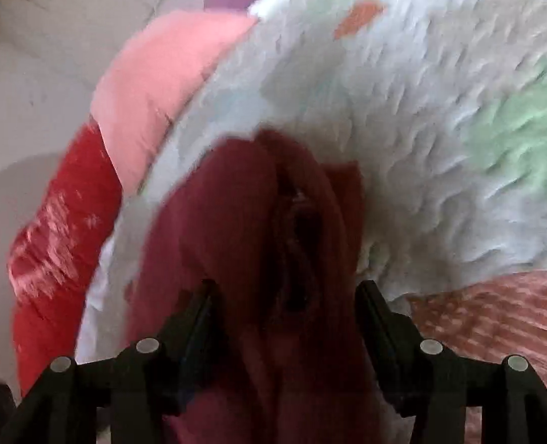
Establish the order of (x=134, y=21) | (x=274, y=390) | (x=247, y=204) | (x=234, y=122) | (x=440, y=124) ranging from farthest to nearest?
(x=134, y=21) → (x=234, y=122) → (x=440, y=124) → (x=247, y=204) → (x=274, y=390)

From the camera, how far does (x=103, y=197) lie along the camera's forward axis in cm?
65.9

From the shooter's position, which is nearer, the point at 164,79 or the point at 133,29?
the point at 164,79

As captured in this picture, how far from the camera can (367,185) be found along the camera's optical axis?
0.167 metres

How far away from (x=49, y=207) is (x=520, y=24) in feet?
3.016

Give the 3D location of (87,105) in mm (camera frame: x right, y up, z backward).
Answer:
(-1421, 852, -1913)

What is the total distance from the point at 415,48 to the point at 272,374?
8.17 inches

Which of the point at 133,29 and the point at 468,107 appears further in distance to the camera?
the point at 133,29

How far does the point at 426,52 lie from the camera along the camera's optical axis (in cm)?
16.0

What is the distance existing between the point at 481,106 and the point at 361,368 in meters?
0.136

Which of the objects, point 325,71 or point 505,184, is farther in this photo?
point 325,71

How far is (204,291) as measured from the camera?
0.106 metres

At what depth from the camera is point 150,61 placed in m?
0.483

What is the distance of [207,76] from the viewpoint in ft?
1.638

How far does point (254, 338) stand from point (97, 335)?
1.662 ft

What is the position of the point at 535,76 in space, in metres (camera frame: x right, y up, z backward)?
(0.133, 0.072, -0.101)

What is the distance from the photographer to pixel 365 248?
0.155 meters

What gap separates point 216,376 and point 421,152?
142 millimetres

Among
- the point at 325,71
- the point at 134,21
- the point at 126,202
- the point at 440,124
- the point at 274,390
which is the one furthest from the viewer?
the point at 134,21

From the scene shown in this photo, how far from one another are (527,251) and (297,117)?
200 millimetres

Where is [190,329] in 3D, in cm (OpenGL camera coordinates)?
(-2.5, -3.3, -8.7)

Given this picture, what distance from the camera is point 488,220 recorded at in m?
0.109

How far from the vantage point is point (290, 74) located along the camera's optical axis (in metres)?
0.281
